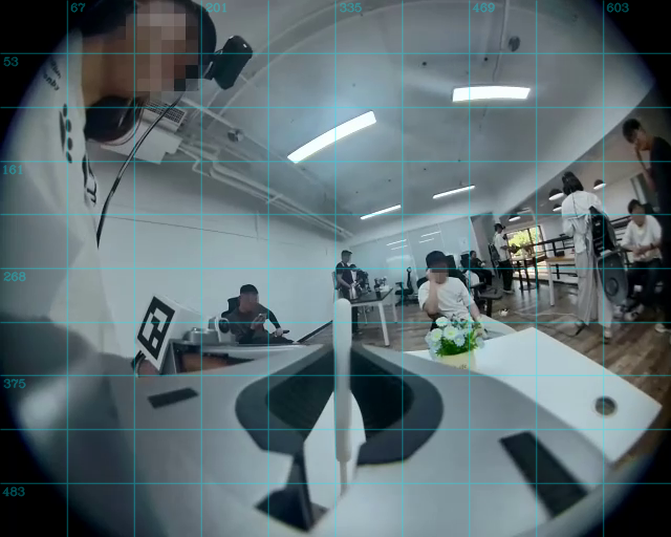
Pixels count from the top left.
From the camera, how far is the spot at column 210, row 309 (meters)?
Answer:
Approx. 1.71 m
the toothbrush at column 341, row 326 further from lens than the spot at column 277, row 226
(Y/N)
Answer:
N
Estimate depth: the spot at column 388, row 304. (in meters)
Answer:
Approx. 4.66 m
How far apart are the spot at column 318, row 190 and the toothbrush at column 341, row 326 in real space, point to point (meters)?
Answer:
Approx. 4.59 m
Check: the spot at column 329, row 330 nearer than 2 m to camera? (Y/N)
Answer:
N
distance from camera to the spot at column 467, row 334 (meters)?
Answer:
Approx. 0.35 m
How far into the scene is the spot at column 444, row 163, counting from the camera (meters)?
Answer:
Approx. 3.41 m
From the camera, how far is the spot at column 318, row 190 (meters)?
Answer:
Approx. 4.11 m
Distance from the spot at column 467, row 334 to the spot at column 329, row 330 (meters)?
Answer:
Approx. 3.55 m
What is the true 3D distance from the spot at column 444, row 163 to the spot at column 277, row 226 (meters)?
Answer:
Approx. 4.59 m
